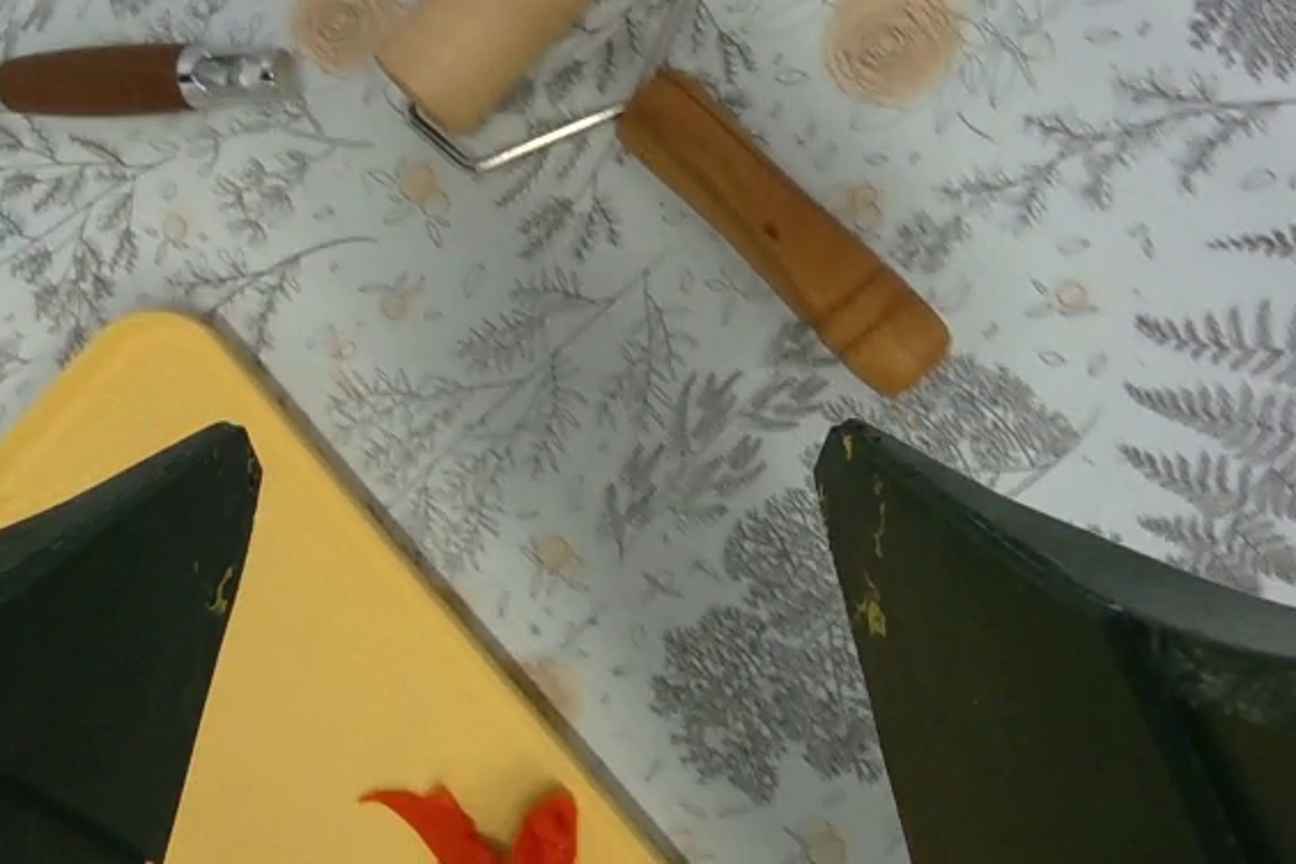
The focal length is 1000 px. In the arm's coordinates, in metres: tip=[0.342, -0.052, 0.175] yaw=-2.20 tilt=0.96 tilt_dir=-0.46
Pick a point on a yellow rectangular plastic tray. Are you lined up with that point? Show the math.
Yellow rectangular plastic tray: pixel (364, 702)
Going straight down, the gripper lands at: (671, 417)
Error right in the image ~ -0.103 m
Error up in the image ~ -0.095 m
Image right, in the arm's axes = (cos(yaw), sin(yaw)) = (cos(-2.20), sin(-2.20)) = (-0.589, -0.808)
Image up, in the arm's axes = (-sin(yaw), cos(yaw)) = (0.808, -0.589)
Move = error right * image right + error up * image up = -0.103 * (-0.589, -0.808) + (-0.095) * (0.808, -0.589) = (-0.016, 0.139) m
New position = tip + move = (0.342, -0.052) + (-0.016, 0.139) = (0.326, 0.087) m
Distance to move = sqrt((-0.016)**2 + 0.139**2) = 0.140 m
Lined up (within 0.02 m)? 0.140 >= 0.02, so no
